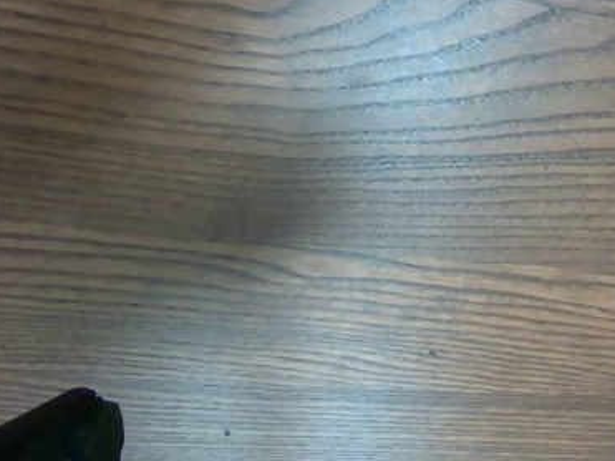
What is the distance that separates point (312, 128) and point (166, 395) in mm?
144

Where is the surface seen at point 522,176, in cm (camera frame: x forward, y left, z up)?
(24.4, -10.2, 2.5)

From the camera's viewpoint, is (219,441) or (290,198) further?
(219,441)

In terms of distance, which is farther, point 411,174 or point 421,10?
point 411,174

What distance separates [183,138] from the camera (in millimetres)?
229

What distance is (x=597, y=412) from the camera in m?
0.289

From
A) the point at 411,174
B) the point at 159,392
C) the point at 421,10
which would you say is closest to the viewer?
the point at 421,10

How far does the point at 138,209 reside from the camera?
236mm

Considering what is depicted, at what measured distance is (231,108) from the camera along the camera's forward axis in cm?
22.6

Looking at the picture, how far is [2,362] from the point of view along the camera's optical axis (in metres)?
0.253

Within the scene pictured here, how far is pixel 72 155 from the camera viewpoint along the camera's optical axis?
0.228m

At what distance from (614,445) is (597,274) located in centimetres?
11.4

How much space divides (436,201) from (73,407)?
7.35 inches

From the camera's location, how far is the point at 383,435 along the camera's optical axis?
281mm

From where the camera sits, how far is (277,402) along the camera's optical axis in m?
0.270

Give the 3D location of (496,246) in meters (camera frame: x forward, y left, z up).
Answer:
(0.254, -0.092, -0.008)

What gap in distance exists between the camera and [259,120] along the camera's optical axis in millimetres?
229

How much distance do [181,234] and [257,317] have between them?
5.2 cm

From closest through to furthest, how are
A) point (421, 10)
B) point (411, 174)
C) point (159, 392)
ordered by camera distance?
point (421, 10) < point (411, 174) < point (159, 392)

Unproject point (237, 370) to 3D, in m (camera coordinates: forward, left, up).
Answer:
(0.263, 0.032, -0.067)

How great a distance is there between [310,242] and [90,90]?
10.9 centimetres

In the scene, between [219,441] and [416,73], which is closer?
[416,73]

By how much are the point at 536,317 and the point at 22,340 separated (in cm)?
24.4
